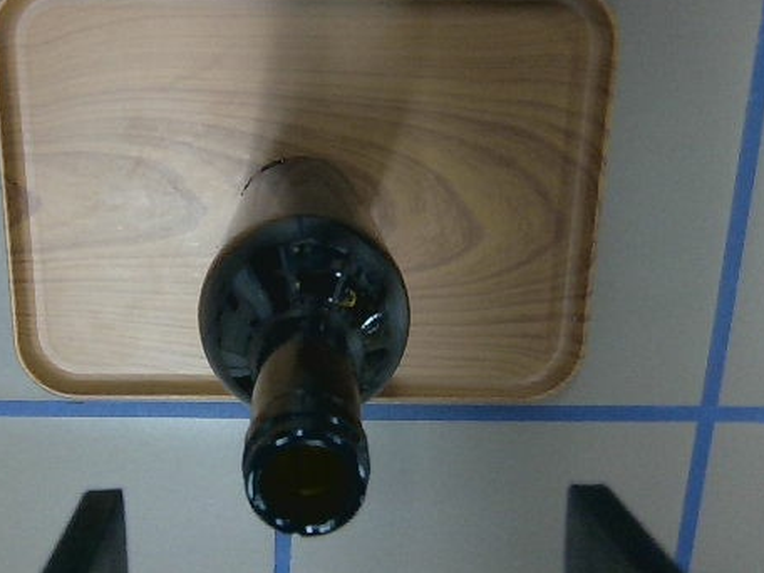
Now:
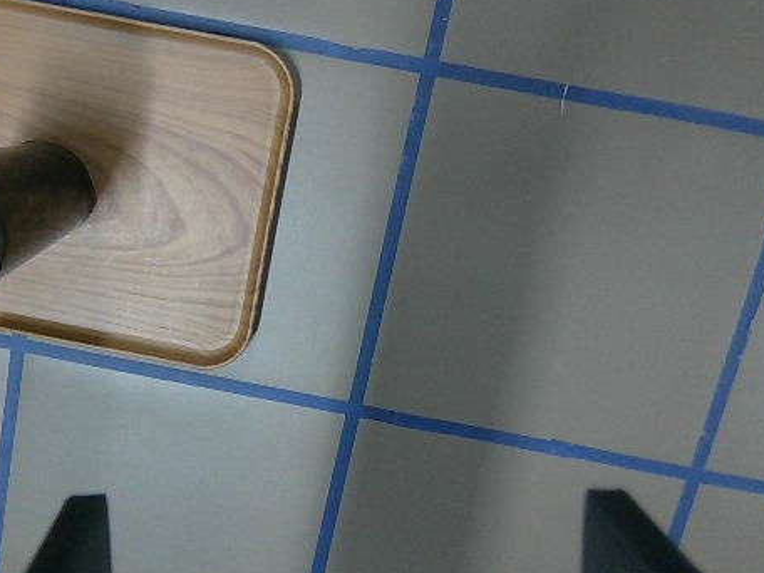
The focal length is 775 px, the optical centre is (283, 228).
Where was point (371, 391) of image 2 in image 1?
[727, 387]
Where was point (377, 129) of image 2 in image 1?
[716, 64]
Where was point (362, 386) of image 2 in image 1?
[716, 383]
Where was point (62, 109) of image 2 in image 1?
[308, 111]
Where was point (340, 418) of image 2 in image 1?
[691, 426]
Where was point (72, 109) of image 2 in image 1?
[321, 109]
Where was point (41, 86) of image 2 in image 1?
[277, 86]
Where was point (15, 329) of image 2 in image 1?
hidden
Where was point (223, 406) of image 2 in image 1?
[546, 438]
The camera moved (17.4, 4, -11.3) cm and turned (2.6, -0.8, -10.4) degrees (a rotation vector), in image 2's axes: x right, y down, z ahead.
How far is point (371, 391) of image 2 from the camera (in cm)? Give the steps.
Match in image 1: (727, 387)
Lens distortion: small
With the camera's turn undone = (727, 387) rotated by (-2.6, 0.8, 10.4) degrees = (707, 506)
Shift in x = 707 - 371 = 336 px
Pixels from centre = 707 - 283 = 424 px
Depth = (focal length × move right - pixels from centre × move ahead) / shift = (775 × 17.4 - 424 × (-11.3)) / 336 = (13485 - (-4791.2)) / 336 = 18276.2 / 336 = 54.4 cm
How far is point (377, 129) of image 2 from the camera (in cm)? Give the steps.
Match in image 1: (716, 64)
Lens distortion: small
With the camera's turn undone = (716, 64) rotated by (-2.6, 0.8, 10.4) degrees = (747, 181)
Shift in x = 747 - 377 = 370 px
Pixels from centre = 747 - 283 = 464 px
Depth = (focal length × move right - pixels from centre × move ahead) / shift = (775 × 17.4 - 464 × (-11.3)) / 370 = (13485 - (-5243.2)) / 370 = 18728.2 / 370 = 50.6 cm
